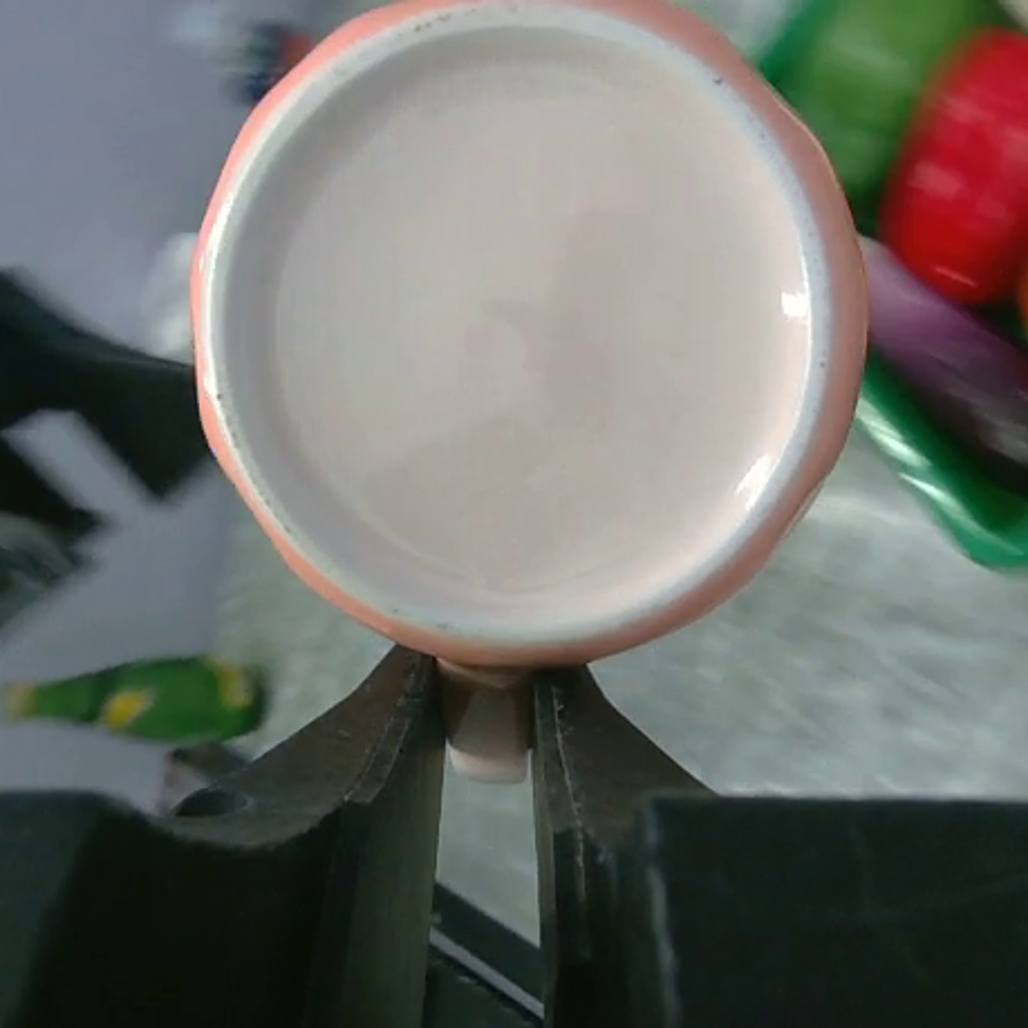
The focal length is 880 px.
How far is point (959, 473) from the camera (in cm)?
30.7
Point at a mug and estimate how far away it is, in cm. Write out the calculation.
Location: (531, 290)
Edges: (195, 337), (863, 337)
Size in pixels = 863 - 195 = 668 px
Actual size ~ 7.3 cm
Distance from the camera = focal length * actual size / size in pixels = 880 * 7.3 / 668 = 9.6 cm
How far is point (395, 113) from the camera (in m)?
0.092
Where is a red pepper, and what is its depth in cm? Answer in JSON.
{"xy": [1020, 122], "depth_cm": 28.9}
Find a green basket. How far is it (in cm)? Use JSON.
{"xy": [1004, 527], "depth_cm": 29.0}
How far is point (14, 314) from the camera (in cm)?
29.8
